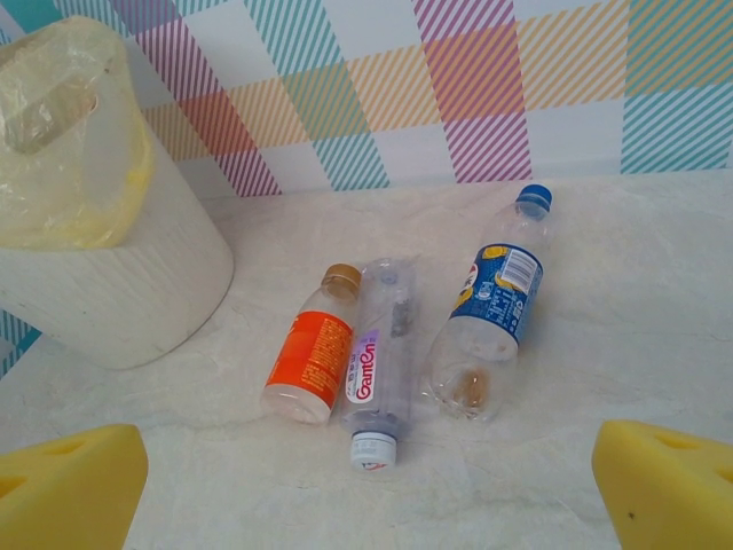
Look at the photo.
Q1. Are both of these false from the camera's view: 'the blue-labelled bottle at (472, 360) is left of the gripper' and 'the gripper is right of the blue-labelled bottle at (472, 360)'?
A1. Yes

Q2. After rotating the image 360 degrees, does the orange-labelled bottle at (304, 383) appear to the left of the blue-labelled bottle at (472, 360)?
A2. Yes

